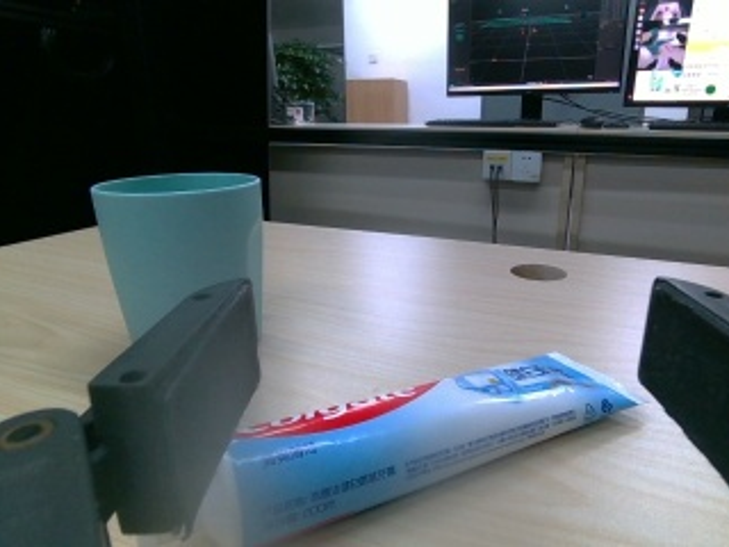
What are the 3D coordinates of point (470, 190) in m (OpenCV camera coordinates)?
(0.322, -0.252, 1.474)

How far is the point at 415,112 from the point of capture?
241.7cm

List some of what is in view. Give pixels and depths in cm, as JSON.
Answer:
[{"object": "tube", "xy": [427, 436], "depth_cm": 17.9}]

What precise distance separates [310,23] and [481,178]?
1775mm

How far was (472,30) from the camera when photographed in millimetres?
1671

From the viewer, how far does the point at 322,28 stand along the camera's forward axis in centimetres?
268.9

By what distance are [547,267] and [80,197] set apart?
1.37 meters

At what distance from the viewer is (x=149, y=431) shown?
0.07 m

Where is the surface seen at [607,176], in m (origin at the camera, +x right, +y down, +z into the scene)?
(0.671, -0.268, 1.310)

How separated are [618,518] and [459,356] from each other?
0.430 ft

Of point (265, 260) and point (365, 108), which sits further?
point (365, 108)

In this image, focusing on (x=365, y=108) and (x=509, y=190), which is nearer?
(x=509, y=190)

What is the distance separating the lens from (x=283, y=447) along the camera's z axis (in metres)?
0.16

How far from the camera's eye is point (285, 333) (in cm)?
32.8

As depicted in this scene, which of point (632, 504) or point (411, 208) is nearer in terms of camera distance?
point (632, 504)

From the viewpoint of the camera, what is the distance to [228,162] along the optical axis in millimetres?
1578

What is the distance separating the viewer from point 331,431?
6.68 inches

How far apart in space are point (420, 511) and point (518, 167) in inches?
52.54
